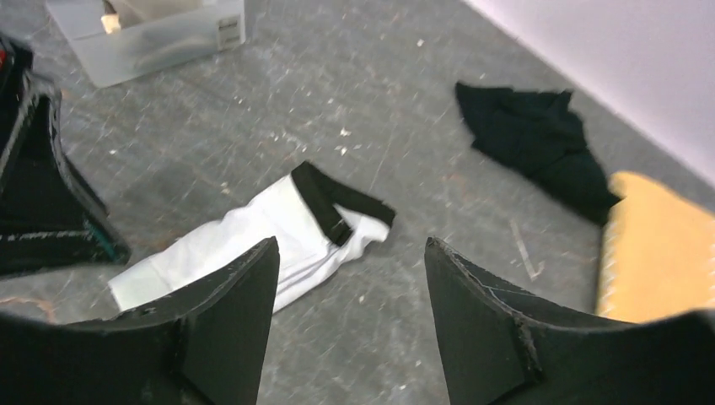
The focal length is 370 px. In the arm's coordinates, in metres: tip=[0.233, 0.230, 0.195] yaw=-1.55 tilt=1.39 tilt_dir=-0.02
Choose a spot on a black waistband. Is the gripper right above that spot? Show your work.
Black waistband: pixel (324, 191)
Spot straight below the gripper: (304, 326)
Offset right in the image ≈ 0.007 m
Offset up in the image ≈ 0.116 m
Image right, in the arm's axes = (cos(yaw), sin(yaw)) = (cos(-1.55), sin(-1.55)) = (0.021, -1.000)
Image up, in the arm's axes = (-sin(yaw), cos(yaw)) = (1.000, 0.021)
Move = offset right × image right + offset up × image up = 0.007 × (0.021, -1.000) + 0.116 × (1.000, 0.021) = (0.116, -0.005) m
New position = tip + move = (0.233, 0.230) + (0.116, -0.005) = (0.349, 0.225) m
Distance to move = √(0.116² + (-0.005)²) = 0.116 m
Lined up (within 0.02 m)? 0.116 ≥ 0.02, so no
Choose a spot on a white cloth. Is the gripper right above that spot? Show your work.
White cloth: pixel (276, 215)
Spot straight below the gripper: (304, 326)
Offset right in the image ≈ -0.032 m
Offset up in the image ≈ 0.092 m
Image right, in the arm's axes = (cos(yaw), sin(yaw)) = (cos(-1.55), sin(-1.55)) = (0.021, -1.000)
Image up, in the arm's axes = (-sin(yaw), cos(yaw)) = (1.000, 0.021)
Move = offset right × image right + offset up × image up = -0.032 × (0.021, -1.000) + 0.092 × (1.000, 0.021) = (0.091, 0.034) m
New position = tip + move = (0.233, 0.230) + (0.091, 0.034) = (0.324, 0.264) m
Distance to move = √(0.091² + 0.034²) = 0.097 m
Lined up (within 0.02 m)? 0.097 ≥ 0.02, so no
